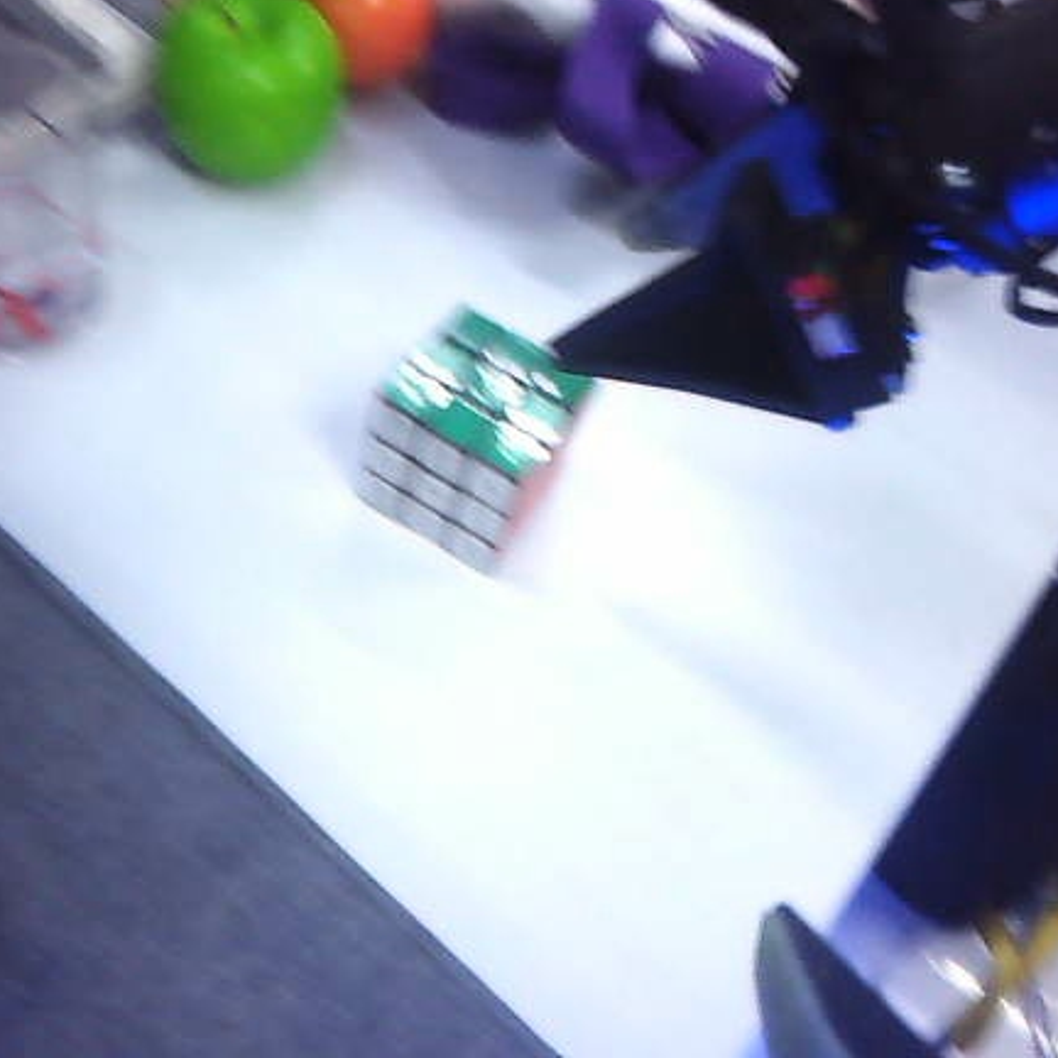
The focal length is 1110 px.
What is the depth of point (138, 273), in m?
0.46
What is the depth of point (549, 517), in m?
0.41
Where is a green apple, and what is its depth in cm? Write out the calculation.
Location: (251, 72)
Opposite edges: (157, 65), (340, 98)
Size in pixels = sqrt((340 - 157)^2 + (98 - 65)^2) = 186 px
True size ≈ 7.6 cm
Depth = focal length * true size / size in pixels = 1110 * 7.6 / 186 = 45.4 cm
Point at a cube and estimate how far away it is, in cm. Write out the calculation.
Location: (473, 415)
Opposite edges: (410, 527), (523, 338)
Size in pixels = sqrt((523 - 410)^2 + (527 - 338)^2) = 220 px
True size ≈ 7.8 cm
Depth = focal length * true size / size in pixels = 1110 * 7.8 / 220 = 39.4 cm
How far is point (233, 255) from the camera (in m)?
0.47
